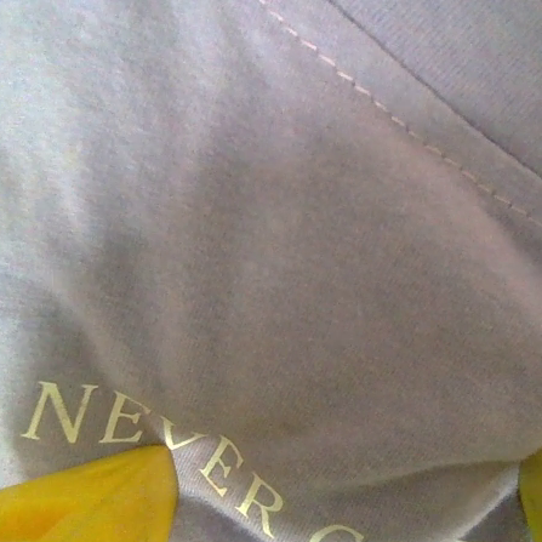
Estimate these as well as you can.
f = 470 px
Operator: Am I, at my fingertips, closer than 1.9 cm to the t-shirt @ (334,241)?
Robot: no
